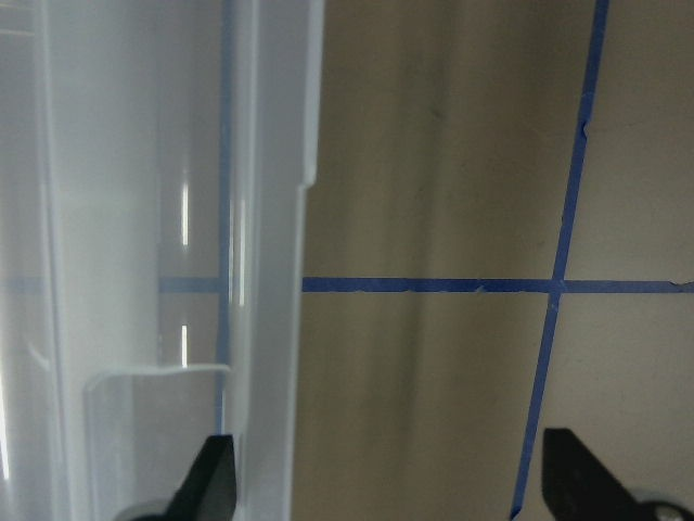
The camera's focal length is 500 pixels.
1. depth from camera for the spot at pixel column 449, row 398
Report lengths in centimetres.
about 37.8 centimetres
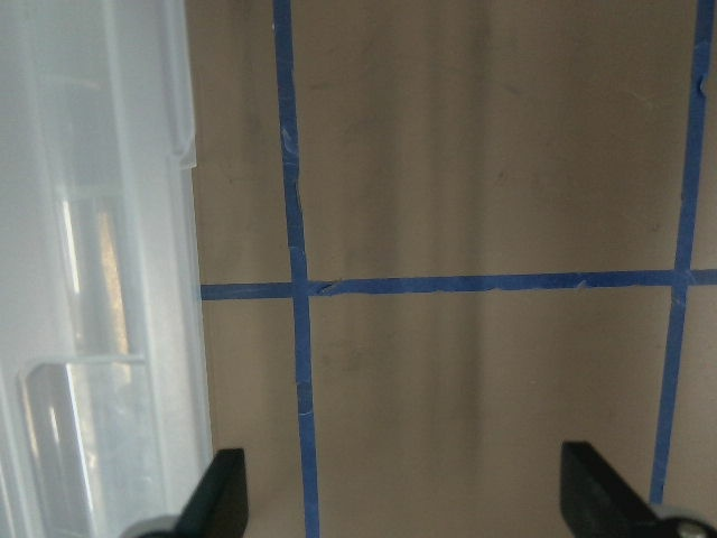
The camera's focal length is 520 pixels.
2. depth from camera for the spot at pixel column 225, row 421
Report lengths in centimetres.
about 34.7 centimetres
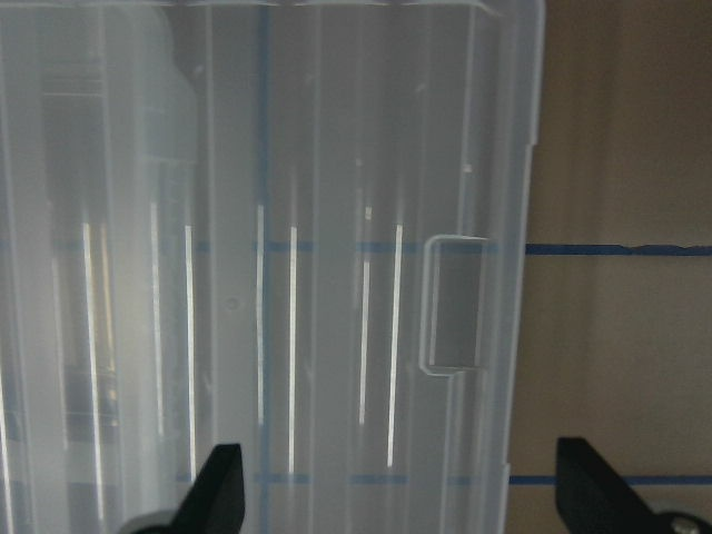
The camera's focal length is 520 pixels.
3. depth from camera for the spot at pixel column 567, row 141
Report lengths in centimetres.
about 47.8 centimetres
